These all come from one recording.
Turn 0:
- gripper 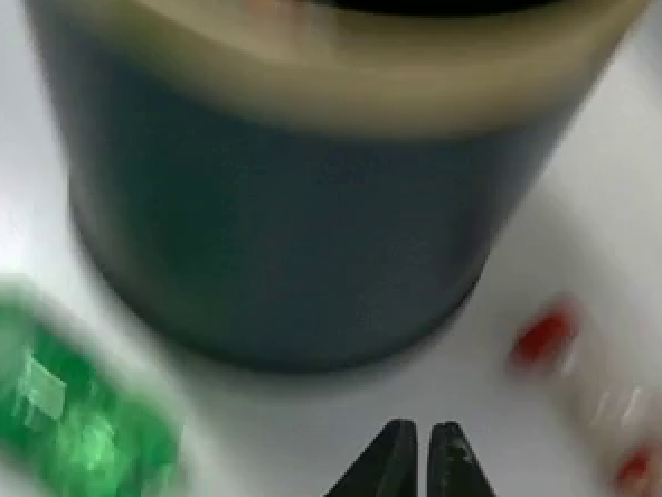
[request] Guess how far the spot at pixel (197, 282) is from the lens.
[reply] 0.370 m
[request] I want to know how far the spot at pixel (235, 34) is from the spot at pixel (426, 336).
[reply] 0.250 m
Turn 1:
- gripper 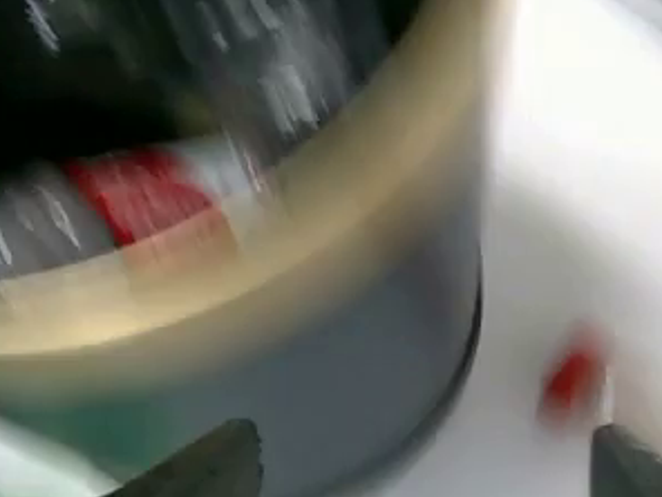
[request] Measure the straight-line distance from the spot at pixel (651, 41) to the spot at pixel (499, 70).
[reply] 0.088 m
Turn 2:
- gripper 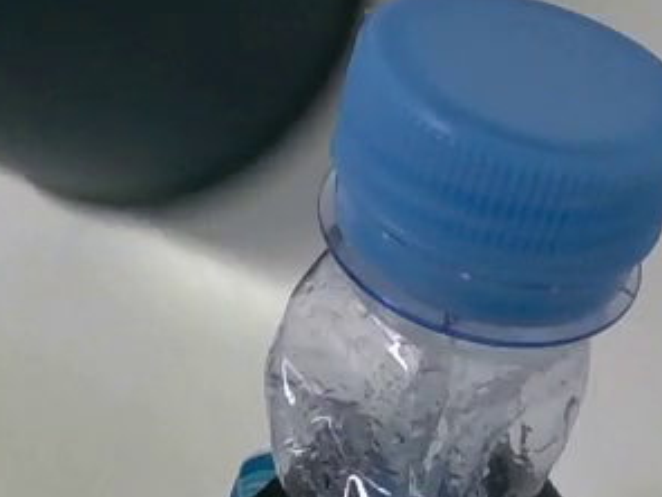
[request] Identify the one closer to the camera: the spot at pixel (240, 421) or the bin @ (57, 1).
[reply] the bin @ (57, 1)
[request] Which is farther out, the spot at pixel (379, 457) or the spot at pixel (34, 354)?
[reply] the spot at pixel (34, 354)
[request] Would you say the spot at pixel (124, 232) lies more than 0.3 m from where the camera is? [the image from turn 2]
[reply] yes
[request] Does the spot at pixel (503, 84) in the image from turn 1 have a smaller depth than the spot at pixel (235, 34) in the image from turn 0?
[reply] no
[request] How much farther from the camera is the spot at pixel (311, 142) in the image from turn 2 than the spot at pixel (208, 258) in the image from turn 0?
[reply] 0.090 m
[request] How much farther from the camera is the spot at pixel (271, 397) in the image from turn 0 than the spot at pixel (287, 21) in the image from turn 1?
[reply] 0.159 m
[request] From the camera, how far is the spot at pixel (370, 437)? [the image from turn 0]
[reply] 0.432 m
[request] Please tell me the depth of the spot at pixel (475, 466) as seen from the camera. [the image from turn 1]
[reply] 0.401 m
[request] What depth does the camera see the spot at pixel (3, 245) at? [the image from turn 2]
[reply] 0.489 m
